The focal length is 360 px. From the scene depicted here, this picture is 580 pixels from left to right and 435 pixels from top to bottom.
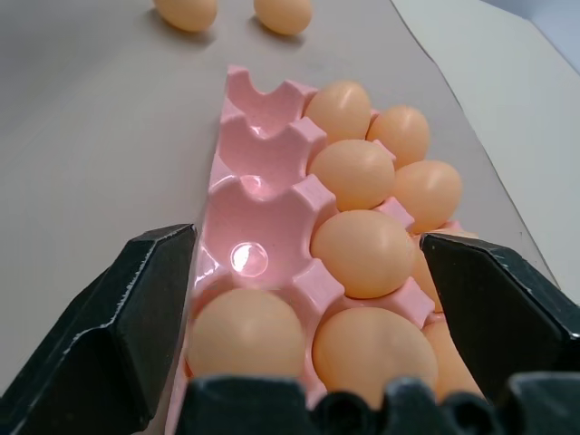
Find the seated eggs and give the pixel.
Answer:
[245, 331]

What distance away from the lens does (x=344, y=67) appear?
0.31 meters

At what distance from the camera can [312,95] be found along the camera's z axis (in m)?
0.22

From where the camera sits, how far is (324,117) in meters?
0.20

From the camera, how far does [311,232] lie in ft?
0.52

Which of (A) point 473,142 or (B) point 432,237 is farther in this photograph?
(A) point 473,142

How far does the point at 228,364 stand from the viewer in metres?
0.10

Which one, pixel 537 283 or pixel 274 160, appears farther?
pixel 274 160

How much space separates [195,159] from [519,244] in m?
0.23

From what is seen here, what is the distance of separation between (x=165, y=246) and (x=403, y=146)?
0.17 meters

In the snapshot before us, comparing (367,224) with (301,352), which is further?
(367,224)

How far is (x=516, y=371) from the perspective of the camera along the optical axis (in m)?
0.07

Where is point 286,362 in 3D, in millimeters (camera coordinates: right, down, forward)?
(0, 44, 107)

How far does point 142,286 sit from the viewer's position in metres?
0.07

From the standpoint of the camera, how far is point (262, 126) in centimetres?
21.5

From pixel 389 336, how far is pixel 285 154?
10.4 centimetres

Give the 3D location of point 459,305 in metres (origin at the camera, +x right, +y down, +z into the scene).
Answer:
(0.041, 0.021, 0.085)

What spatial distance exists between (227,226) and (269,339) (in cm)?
6.2
